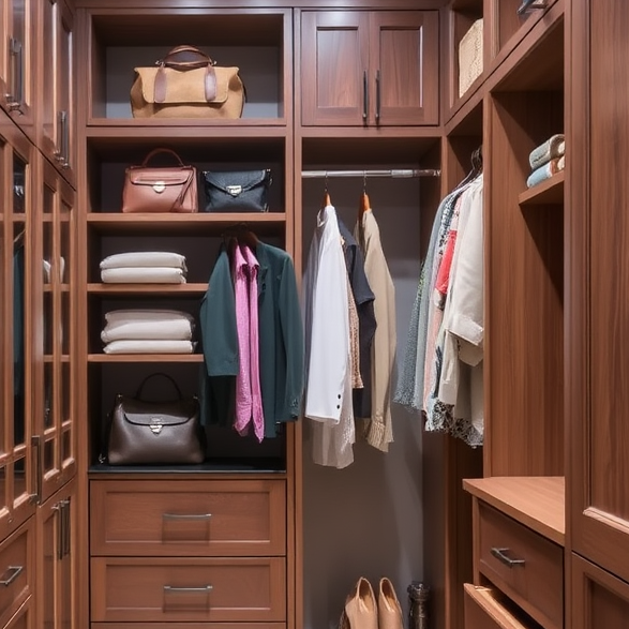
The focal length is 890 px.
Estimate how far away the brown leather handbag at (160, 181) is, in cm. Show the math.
Edge pixels: (124, 181), (197, 181)
True span: about 25.7 cm
Apparent span = 197 - 124 = 73 px
Distance = focal length * true span / apparent span = 890 * 25.7 / 73 = 313.3 cm
